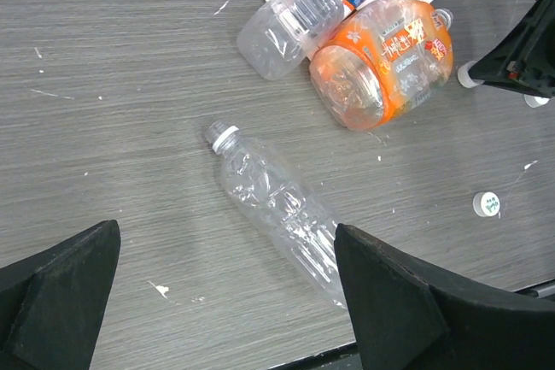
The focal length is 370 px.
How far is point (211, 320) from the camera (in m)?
0.353
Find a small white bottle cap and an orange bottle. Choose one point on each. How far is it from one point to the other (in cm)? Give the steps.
Small white bottle cap: at (487, 204), depth ≈ 44.5 cm
Orange bottle: at (382, 65), depth ≈ 35.7 cm
Difference across the image ≈ 21.6 cm
Depth difference = 44.5 − 35.7 = 8.8 cm
Straight-line distance = √(difference across the image² + depth difference²) = √(21.6² + 8.8²) = 23.3 cm
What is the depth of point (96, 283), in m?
0.125
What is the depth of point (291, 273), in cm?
38.0
